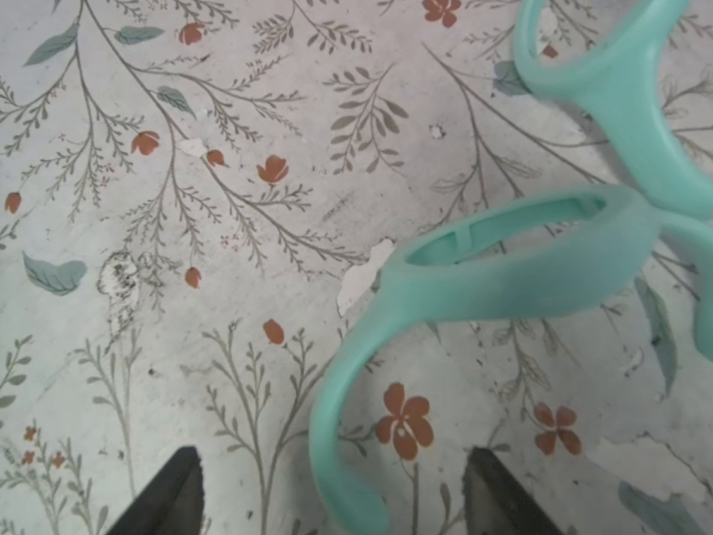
[request] Could you tell me how far to the left or right the mint-green double handle located at x=555, y=279 is from the fingers (cm)?
[reply] Estimate: 4.4 centimetres to the right.
[request] What is the remaining forward travel for the fingers to reach the mint-green double handle located at x=555, y=279 (cm)?
[reply] 1.0 centimetres.
[request] Tell me whether the hand should shift up or down, as the wrist camera sees it, to point at the mint-green double handle located at x=555, y=279.
[reply] The answer is up.
